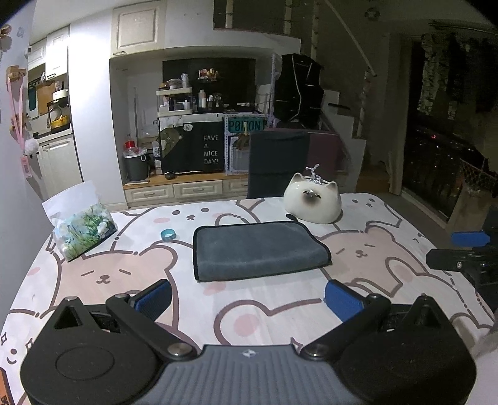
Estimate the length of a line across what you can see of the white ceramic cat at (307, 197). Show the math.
Physical size ≈ 16.7 cm
Endpoints: (283, 203), (338, 190)
Apparent size = sqrt((338 - 283)^2 + (203 - 190)^2) = 57 px
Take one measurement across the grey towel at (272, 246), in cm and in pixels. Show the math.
Physical size ≈ 30.0 cm
Endpoints: (192, 257), (318, 240)
Apparent size = sqrt((318 - 192)^2 + (257 - 240)^2) = 127 px
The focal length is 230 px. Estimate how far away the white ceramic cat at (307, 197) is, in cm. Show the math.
Depth = focal length * physical size / apparent size = 230 * 16.7 / 57 = 67.4 cm
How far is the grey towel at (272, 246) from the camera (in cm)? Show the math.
Depth = focal length * physical size / apparent size = 230 * 30.0 / 127 = 54.3 cm
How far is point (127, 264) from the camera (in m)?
0.482
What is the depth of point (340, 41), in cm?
163.5
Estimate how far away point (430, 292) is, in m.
0.421
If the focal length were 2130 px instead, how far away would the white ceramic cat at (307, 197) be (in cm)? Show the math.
Depth = focal length * physical size / apparent size = 2130 * 16.7 / 57 = 624.1 cm
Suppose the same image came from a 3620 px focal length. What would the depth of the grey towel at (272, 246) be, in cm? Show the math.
Depth = focal length * physical size / apparent size = 3620 * 30.0 / 127 = 855.1 cm
